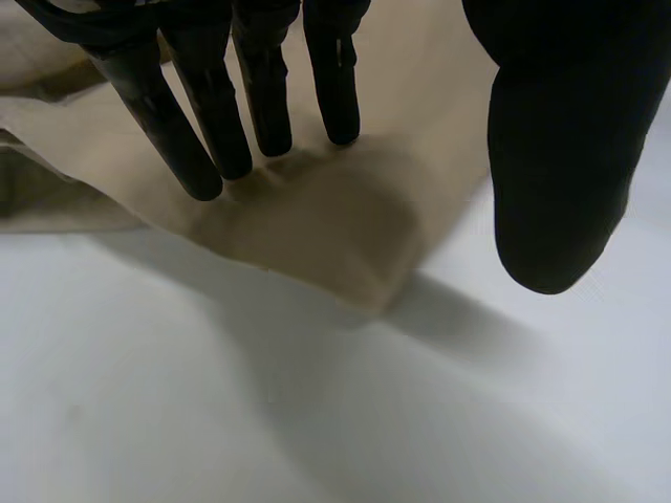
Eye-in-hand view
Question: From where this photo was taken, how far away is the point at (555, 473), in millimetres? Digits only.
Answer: 144

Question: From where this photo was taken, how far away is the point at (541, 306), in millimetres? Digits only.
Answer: 174

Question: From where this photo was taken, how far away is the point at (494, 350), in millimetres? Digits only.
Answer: 166

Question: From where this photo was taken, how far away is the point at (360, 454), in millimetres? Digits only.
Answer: 152

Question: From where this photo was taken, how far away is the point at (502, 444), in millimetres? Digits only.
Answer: 149

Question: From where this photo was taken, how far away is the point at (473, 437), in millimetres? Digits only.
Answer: 152

